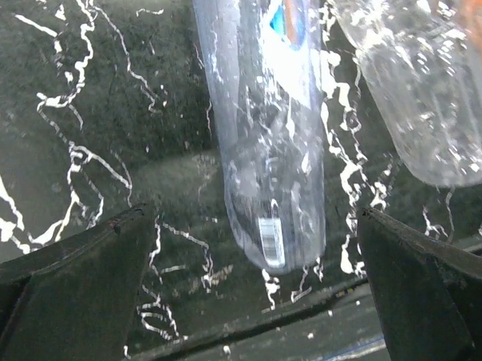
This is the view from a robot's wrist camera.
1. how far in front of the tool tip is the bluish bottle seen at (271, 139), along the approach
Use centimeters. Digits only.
3.5
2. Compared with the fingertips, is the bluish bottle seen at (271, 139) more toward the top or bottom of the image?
top
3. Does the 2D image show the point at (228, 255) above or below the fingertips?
below
